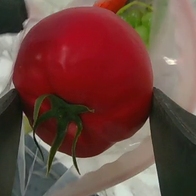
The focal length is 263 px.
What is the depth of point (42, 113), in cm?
12.6
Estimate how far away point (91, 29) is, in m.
0.12
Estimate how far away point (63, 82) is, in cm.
11.5
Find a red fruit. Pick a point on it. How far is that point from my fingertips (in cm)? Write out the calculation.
Where the fingertips would meet: pixel (88, 95), depth ~ 14.9 cm
Red fruit: pixel (84, 63), depth ~ 11.4 cm
Ahead = object depth - fingertip depth = 11.4 - 14.9 = -3.5 cm
Right of the fingertips ~ 0.0 cm
Down from the fingertips ~ -1.9 cm
Distance = sqrt(ahead**2 + right**2 + down**2) = sqrt((-3.5)**2 + 0.0**2 + (-1.9)**2) = 4.0 cm
